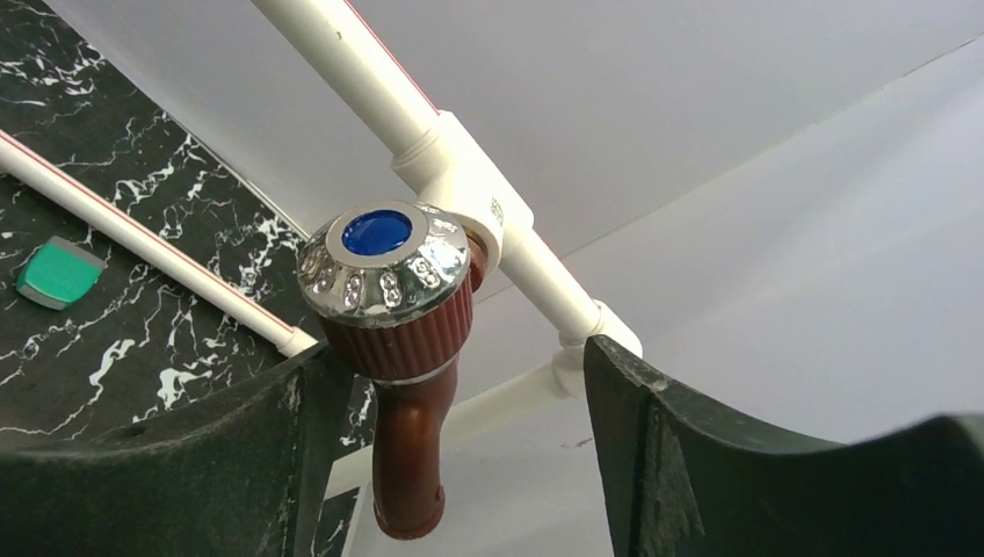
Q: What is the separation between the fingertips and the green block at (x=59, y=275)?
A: About 42.4 cm
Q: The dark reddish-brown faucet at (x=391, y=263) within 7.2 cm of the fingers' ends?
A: Yes
